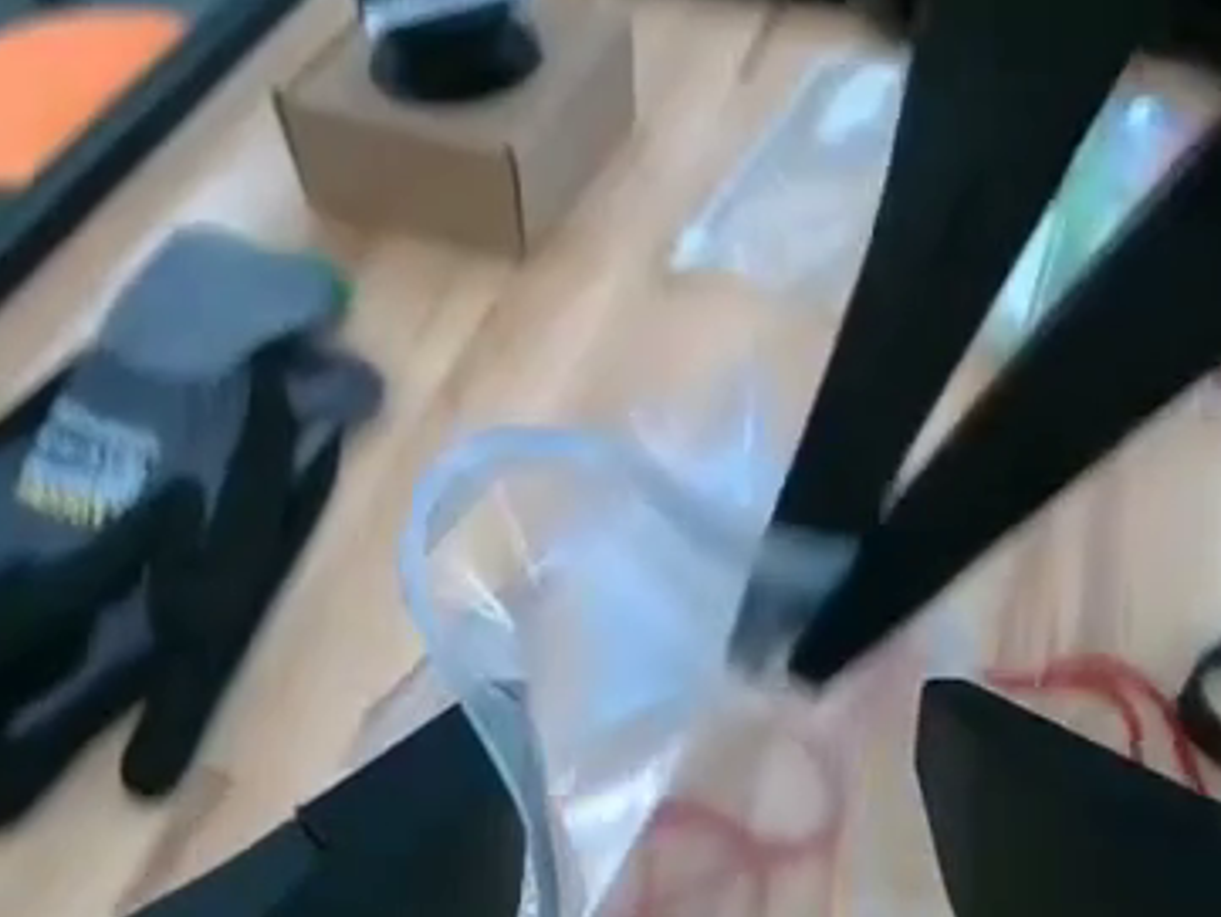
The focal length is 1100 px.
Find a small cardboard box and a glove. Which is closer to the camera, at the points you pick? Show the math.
Small cardboard box: pixel (468, 170), depth ≈ 40.6 cm
Glove: pixel (32, 590), depth ≈ 32.2 cm
Compare the depths: 32.2 < 40.6
Answer: glove
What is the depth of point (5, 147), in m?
0.57
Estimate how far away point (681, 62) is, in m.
0.51
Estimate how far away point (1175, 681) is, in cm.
31.5
